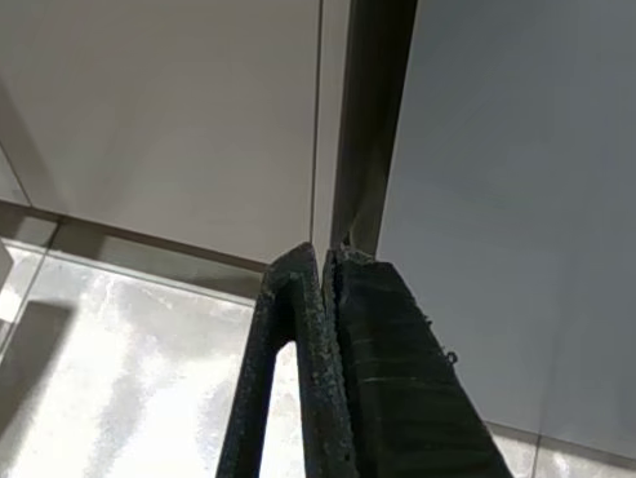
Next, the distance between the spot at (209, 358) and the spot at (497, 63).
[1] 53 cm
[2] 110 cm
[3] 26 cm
1
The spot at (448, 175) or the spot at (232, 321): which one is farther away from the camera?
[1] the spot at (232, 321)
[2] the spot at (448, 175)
1
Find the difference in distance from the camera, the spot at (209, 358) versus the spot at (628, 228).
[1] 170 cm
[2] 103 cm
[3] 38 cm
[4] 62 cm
3
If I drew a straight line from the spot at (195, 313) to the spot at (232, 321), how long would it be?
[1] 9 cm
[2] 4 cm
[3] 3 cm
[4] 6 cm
2
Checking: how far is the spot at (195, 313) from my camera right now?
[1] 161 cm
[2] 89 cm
2
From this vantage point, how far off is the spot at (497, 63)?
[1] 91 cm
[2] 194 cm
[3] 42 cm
3
